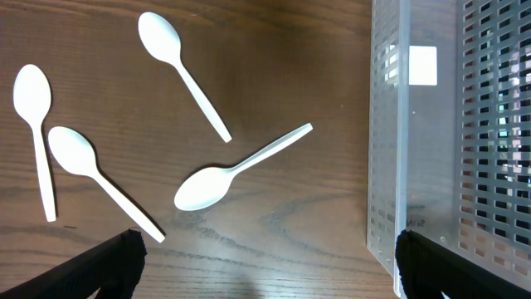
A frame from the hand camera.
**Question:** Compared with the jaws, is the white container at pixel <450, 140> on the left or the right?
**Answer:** right

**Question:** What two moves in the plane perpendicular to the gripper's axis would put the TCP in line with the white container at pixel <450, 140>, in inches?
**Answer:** 8.4 in right and 2.2 in down

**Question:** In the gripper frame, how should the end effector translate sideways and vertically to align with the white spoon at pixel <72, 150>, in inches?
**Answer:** 8.3 in left and 2.2 in down

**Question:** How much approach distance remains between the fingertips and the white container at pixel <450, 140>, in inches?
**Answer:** approximately 8.5 in

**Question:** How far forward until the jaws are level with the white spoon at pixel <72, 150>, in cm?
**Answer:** approximately 18.6 cm

